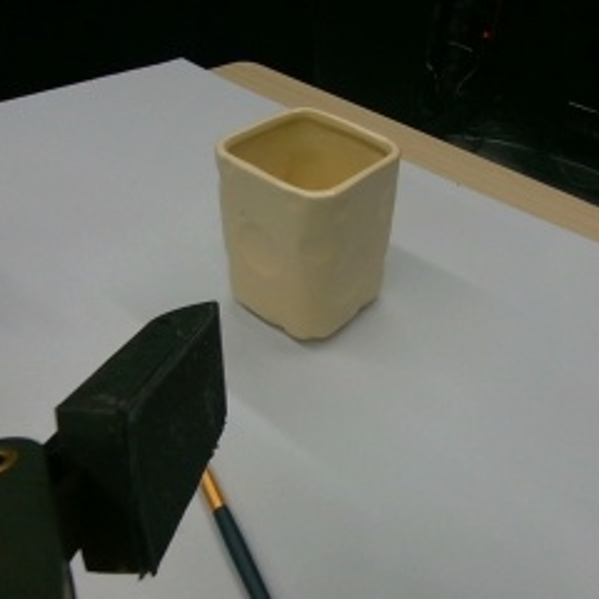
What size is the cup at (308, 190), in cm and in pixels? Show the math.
Physical size ≈ 13.8 cm
Opposite edges: (308, 108), (308, 338)
Size in the image = 338 - 108 = 230 px
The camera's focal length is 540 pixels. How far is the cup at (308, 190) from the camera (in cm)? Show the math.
Depth = focal length * physical size / size in the image = 540 * 13.8 / 230 = 32.4 cm
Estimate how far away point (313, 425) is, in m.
0.292
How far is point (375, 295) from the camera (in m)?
0.358
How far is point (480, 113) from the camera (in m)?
2.108
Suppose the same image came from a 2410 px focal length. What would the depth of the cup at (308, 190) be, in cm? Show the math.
Depth = focal length * physical size / size in the image = 2410 * 13.8 / 230 = 144.6 cm
